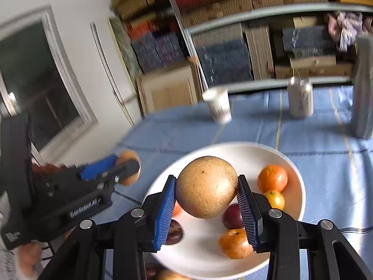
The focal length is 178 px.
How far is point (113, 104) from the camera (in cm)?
140.1
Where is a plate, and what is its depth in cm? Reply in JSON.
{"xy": [235, 147], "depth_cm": 34.8}
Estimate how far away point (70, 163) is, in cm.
103.5
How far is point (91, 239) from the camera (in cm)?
5.3
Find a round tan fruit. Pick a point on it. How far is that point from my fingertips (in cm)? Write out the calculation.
Where the fingertips would meet: at (208, 183), depth: about 12.9 cm
Round tan fruit: at (206, 189), depth: about 10.7 cm
Forward = object depth - fingertip depth = 10.7 - 12.9 = -2.2 cm
Right of the fingertips: about -0.2 cm
Down from the fingertips: about -0.3 cm
Distance = sqrt(forward^2 + right^2 + down^2) = sqrt((-2.2)^2 + (-0.2)^2 + (-0.3)^2) = 2.2 cm
